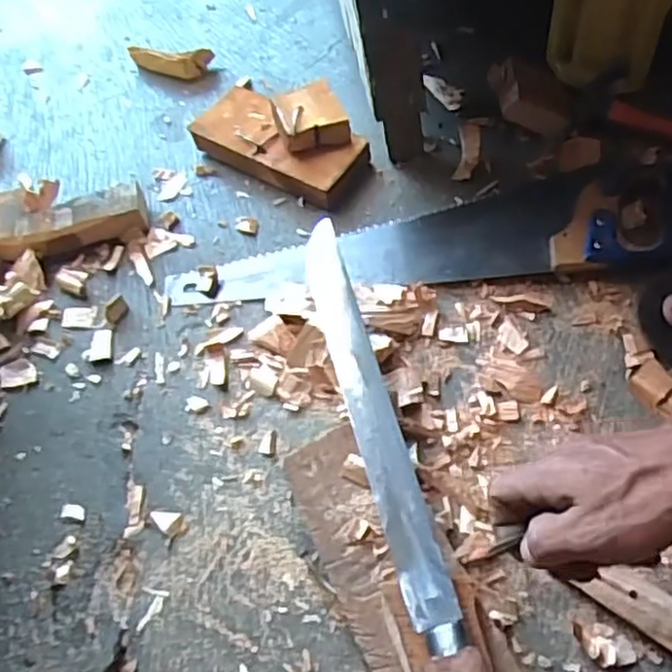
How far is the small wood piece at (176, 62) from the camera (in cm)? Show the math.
Edge pixels: (129, 55), (214, 57)
Actual span ~ 10.1 cm
Span in the image = sqrt((214 - 129)**2 + (57 - 55)**2) = 85 px
Focal length ~ 680 px
Depth = focal length * actual span / span in the image = 680 * 10.1 / 85 = 80.8 cm
